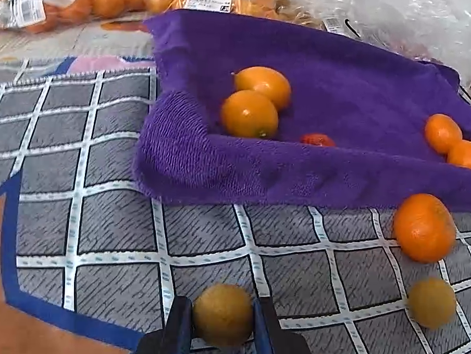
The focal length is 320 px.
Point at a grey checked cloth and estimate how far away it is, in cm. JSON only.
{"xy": [102, 238], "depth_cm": 13.3}
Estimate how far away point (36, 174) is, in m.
0.151
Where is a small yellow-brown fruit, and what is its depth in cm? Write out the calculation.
Location: (223, 314)
Edges: (223, 283), (223, 346)
Size in the image = 346 - 283 = 63 px
True size ~ 2.3 cm
Depth = focal length * true size / size in the image = 320 * 2.3 / 63 = 11.7 cm
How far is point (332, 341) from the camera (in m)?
0.125
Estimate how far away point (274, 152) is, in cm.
14.0
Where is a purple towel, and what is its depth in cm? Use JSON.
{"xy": [332, 97], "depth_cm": 24.9}
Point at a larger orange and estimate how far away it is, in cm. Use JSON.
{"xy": [424, 228], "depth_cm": 14.7}
